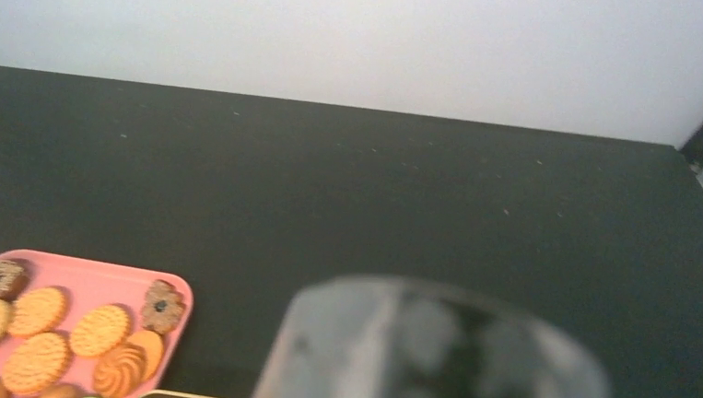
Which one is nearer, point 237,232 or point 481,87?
point 237,232

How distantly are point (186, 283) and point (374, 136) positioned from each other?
305mm

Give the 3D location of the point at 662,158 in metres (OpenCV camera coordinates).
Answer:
(0.414, -0.053, 0.541)

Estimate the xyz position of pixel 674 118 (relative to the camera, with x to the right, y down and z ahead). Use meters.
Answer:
(0.429, -0.107, 0.540)

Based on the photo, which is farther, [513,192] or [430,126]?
[430,126]

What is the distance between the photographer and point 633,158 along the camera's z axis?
54.0cm

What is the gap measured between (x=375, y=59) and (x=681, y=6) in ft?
1.120

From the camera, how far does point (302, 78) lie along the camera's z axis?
580 mm

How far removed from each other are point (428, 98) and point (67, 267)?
485mm

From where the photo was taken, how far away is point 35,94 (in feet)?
1.921

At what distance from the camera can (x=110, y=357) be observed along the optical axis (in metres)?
0.313

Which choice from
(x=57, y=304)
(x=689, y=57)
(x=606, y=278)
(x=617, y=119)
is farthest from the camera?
(x=617, y=119)

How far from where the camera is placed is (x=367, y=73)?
1.831 ft

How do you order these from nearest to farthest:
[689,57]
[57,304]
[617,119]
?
[57,304] → [689,57] → [617,119]

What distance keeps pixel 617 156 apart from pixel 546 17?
0.211m

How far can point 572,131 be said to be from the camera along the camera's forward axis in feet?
1.888

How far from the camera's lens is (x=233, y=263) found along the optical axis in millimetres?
403

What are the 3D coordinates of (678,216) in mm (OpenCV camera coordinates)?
(380, 21, 473)

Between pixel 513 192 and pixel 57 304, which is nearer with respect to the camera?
pixel 57 304

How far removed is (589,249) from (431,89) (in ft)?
0.925

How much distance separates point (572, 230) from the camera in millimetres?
451

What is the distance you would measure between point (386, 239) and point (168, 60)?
43.5 cm

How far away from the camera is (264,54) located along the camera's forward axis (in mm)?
561
